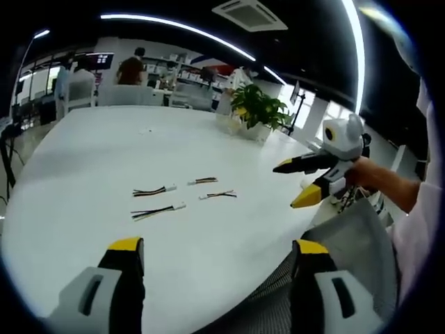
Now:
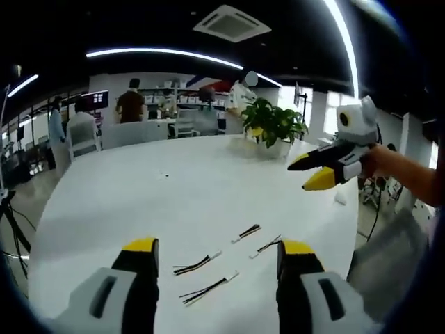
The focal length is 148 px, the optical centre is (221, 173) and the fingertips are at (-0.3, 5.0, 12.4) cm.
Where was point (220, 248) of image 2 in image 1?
[175, 184]
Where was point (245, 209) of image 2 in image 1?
[209, 165]
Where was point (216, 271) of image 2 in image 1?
[167, 200]
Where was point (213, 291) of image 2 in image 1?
[160, 213]
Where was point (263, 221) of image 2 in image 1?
[221, 177]
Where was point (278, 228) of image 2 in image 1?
[233, 185]
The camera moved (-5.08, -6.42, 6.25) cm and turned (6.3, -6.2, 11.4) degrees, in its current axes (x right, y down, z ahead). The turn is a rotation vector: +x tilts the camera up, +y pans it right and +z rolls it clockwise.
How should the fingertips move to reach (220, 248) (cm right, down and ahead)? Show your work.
In image 1: (175, 184)
Lens distortion: too large to triangulate
Depth ~ 24.9 cm
Right of the camera ~ -0.2 cm
Down from the camera ~ 14.1 cm
Offset = (right, down, depth) - fingertips = (-0.2, 14.1, 24.9) - (-0.3, 5.0, 12.4) = (0.1, 9.1, 12.5) cm
Between the fingers? no
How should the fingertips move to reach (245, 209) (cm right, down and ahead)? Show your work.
In image 1: (209, 165)
Lens distortion: small
Without the rotation = (209, 165) rotated by (-6.3, 6.2, -11.4) degrees = (225, 182)
Disparity in y = 182 - 209 = -27 px
Pixels from centre = 182 - 173 = 9 px
Depth = (focal length * move down - pixels from centre * move ahead) / disparity = (148 * (-6.42) - 9 * 6.25) / (-27) = (-950.16 - 56.25) / (-27) = -1006.41 / (-27) = 37.3 cm
Right of the camera ~ 6.3 cm
Down from the camera ~ 9.4 cm
Offset = (right, down, depth) - fingertips = (6.3, 9.4, 37.3) - (-0.3, 5.0, 12.4) = (6.6, 4.4, 24.9) cm
Between the fingers? no
